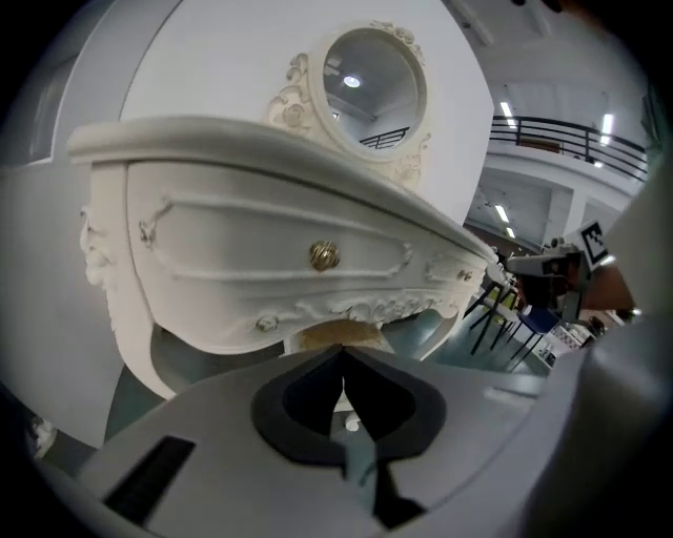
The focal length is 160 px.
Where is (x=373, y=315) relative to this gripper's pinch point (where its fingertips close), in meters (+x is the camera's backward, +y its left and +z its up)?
(-0.179, -0.057, -0.035)

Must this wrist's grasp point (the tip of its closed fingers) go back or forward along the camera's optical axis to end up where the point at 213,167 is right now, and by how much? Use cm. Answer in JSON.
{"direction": "back", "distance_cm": 2.5}

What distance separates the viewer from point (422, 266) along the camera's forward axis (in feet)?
0.95

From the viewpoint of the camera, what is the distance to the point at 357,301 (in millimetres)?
247

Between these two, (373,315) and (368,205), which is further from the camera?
(373,315)

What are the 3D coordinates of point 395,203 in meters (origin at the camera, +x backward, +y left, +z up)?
(-0.173, -0.066, 0.077)

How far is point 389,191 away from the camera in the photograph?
0.16m

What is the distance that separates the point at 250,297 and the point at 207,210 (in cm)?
9.3

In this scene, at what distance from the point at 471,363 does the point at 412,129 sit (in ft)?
5.52

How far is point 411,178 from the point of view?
0.62 meters

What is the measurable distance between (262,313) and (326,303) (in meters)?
0.09

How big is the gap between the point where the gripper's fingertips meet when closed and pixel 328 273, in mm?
92

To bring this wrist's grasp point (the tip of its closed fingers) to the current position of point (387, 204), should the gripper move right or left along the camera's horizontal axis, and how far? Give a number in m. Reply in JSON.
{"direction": "right", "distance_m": 0.047}

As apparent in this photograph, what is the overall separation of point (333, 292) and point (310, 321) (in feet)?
0.17

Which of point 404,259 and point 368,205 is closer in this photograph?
point 368,205

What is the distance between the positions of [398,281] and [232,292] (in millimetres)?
251

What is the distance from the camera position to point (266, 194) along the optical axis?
0.11m

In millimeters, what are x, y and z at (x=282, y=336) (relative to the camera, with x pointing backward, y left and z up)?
(-202, 78, -94)

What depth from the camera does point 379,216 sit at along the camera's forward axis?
0.602 ft

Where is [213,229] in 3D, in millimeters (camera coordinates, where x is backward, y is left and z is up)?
(-104, 98, 31)

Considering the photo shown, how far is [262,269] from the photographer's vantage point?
138mm

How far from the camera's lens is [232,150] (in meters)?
0.08

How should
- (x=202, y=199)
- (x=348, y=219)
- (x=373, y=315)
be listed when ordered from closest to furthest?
(x=202, y=199) < (x=348, y=219) < (x=373, y=315)

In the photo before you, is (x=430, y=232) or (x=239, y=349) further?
(x=430, y=232)

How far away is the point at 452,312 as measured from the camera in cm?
45.2

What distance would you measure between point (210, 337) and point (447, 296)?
515 millimetres

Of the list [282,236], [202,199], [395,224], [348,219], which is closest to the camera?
[202,199]
